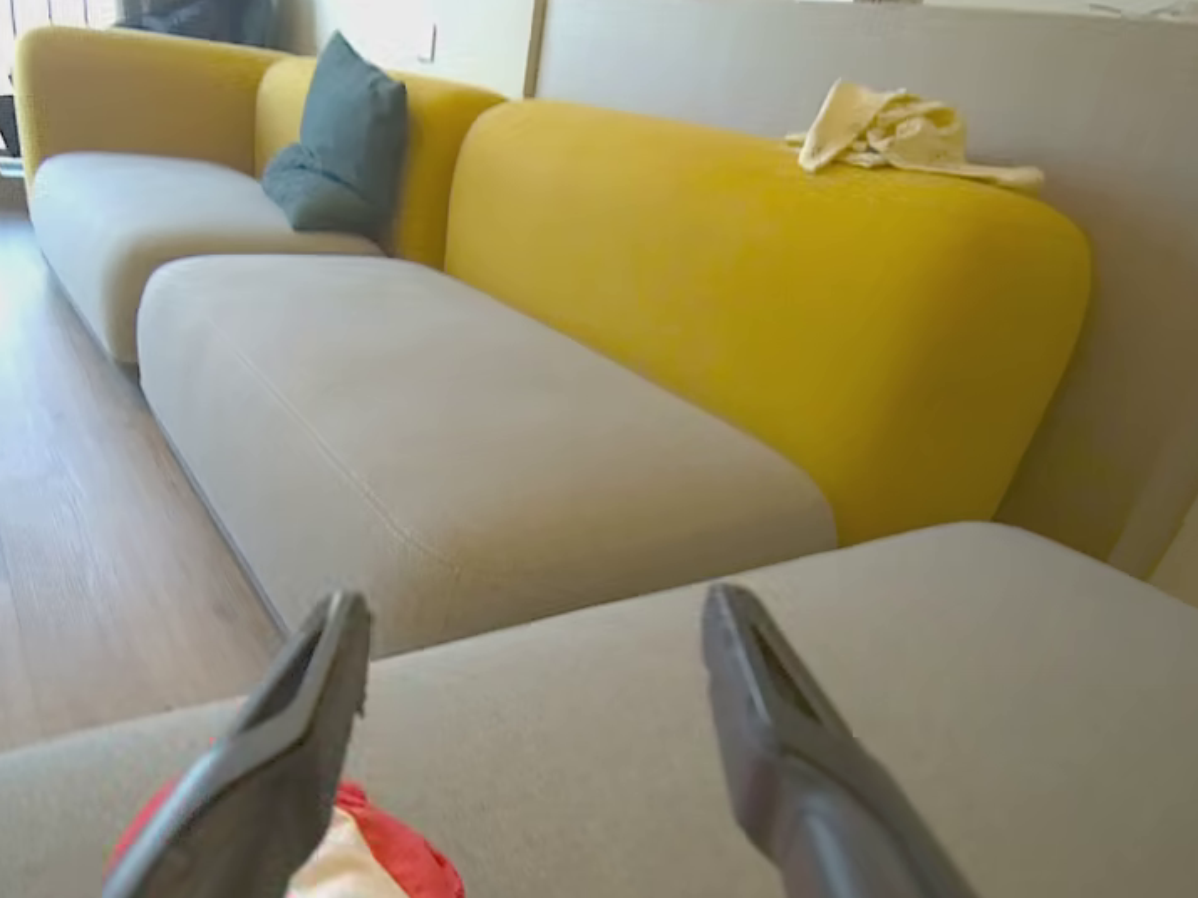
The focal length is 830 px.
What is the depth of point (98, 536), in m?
1.192
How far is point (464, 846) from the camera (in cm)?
39.3
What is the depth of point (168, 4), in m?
2.703
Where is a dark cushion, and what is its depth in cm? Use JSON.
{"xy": [334, 175], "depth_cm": 155.8}
